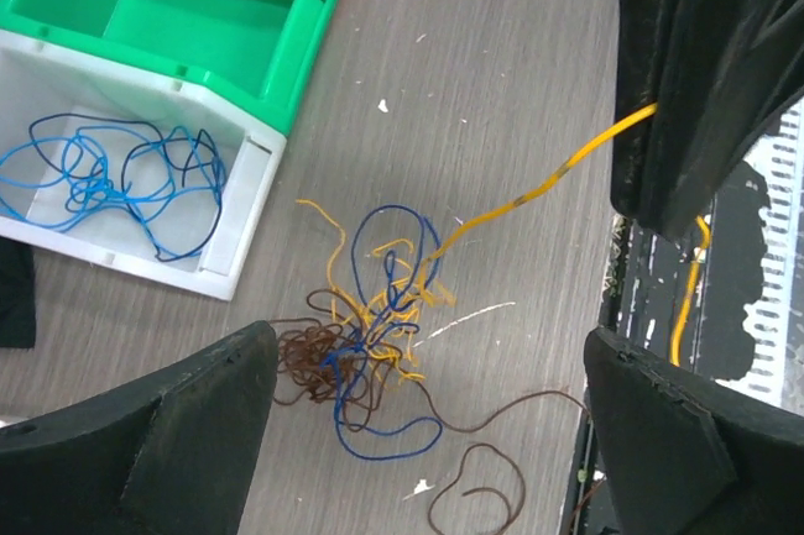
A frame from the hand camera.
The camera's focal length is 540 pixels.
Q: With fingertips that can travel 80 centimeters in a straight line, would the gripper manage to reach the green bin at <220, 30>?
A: Yep
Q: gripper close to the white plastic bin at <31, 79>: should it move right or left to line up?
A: Left
